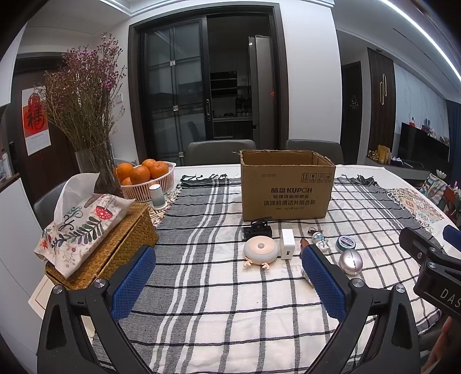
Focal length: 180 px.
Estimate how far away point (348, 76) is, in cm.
230.4
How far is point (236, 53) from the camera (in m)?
2.763
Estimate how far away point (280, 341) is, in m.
0.185
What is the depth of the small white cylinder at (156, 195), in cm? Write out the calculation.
Physical size: about 8.5 cm
Edge pixels: (153, 184), (161, 210)
Size in pixels = sqrt((161 - 153)^2 + (210 - 184)^2) = 27 px
Distance = focal length * physical size / size in pixels = 180 * 8.5 / 27 = 56.7 cm
